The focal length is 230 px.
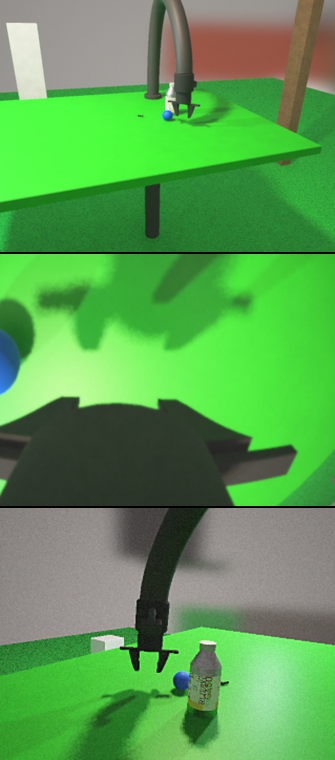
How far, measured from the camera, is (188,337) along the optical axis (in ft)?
0.480

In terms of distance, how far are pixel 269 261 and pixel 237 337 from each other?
6.2cm

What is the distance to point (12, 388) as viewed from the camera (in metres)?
0.131

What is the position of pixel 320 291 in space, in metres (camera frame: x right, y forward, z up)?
(0.137, 0.158, 0.072)

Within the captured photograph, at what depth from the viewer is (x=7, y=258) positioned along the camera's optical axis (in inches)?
3.86

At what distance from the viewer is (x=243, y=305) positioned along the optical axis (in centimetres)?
14.6

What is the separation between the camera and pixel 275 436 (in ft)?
0.680

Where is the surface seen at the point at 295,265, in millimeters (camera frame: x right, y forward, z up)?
(105, 144, 84)

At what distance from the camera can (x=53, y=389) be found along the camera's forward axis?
139mm

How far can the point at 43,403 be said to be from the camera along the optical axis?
14.0 cm

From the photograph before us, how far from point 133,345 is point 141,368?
0.055ft

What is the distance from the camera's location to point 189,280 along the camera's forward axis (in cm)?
13.2

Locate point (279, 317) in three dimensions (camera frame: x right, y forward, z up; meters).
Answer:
(0.088, 0.157, 0.045)

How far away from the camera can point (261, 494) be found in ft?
0.818
